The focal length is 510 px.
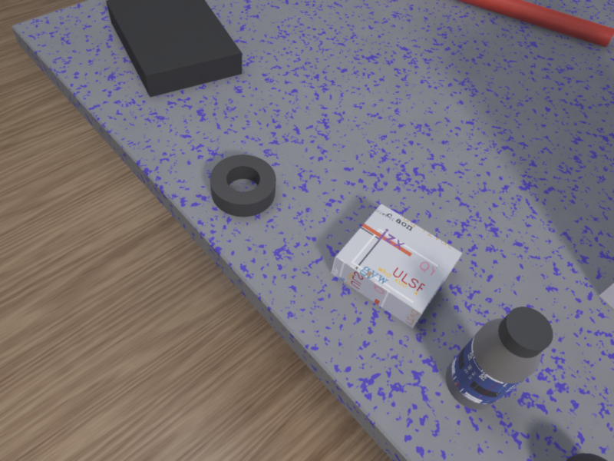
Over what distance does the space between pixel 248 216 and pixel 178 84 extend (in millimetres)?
193

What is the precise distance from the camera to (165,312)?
44.40 inches

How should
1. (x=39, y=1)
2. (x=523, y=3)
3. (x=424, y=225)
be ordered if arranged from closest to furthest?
(x=424, y=225) → (x=523, y=3) → (x=39, y=1)

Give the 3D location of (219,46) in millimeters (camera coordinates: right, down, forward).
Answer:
(-99, -208, 579)

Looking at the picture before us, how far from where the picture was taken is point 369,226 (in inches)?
17.84

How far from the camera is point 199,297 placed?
1156mm

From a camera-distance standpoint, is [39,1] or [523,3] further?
[39,1]

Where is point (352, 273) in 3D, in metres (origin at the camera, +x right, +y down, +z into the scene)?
(0.039, 0.037, 0.433)

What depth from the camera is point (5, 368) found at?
3.368 ft

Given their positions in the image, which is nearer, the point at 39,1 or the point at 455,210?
the point at 455,210

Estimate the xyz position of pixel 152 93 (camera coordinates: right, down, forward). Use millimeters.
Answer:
(-170, -150, 561)

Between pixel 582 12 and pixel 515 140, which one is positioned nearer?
pixel 515 140

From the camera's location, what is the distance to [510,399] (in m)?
0.40

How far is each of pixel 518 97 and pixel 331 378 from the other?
0.43 metres

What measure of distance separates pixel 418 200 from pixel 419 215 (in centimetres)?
1.9

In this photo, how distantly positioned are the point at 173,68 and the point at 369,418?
0.40 metres

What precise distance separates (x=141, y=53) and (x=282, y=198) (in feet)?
0.77

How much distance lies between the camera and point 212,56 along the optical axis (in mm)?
568

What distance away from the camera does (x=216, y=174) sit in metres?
0.48

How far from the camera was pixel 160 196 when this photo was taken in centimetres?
50.5

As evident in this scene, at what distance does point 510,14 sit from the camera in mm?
715

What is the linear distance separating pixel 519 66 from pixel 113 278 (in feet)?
3.05

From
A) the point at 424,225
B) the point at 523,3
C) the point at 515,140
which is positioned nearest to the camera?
the point at 424,225
